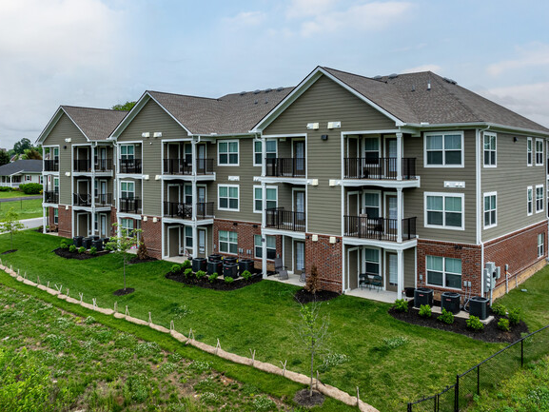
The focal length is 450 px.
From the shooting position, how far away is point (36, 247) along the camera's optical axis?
1372 inches

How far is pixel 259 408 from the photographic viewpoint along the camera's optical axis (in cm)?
1199

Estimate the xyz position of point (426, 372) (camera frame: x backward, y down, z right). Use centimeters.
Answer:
(-1346, 500, 457)

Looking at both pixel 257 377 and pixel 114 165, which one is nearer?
pixel 257 377

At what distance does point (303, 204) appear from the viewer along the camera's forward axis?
2506 cm

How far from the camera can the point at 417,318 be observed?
17794mm

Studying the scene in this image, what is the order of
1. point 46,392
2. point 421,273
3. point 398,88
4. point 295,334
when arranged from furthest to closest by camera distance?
point 398,88 → point 421,273 → point 295,334 → point 46,392

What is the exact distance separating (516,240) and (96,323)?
66.9 ft

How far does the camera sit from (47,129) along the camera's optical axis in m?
39.8

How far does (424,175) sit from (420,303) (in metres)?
5.67

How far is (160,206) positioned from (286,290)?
12.3 m

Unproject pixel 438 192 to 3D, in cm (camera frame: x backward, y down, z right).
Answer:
(-1988, -59, 726)

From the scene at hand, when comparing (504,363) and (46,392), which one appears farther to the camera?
(504,363)

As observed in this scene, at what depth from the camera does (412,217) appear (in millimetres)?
20474

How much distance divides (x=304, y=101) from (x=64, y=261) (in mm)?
19647

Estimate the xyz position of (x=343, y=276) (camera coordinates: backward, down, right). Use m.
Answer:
(-21.38, 3.35, 3.26)

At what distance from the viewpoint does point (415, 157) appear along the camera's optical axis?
20.4 m

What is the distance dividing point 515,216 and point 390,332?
10.9m

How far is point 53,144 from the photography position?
39.6 meters

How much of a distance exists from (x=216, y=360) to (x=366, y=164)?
39.0 feet

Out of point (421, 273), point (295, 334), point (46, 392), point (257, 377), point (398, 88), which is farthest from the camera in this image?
point (398, 88)

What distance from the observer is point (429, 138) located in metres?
20.0
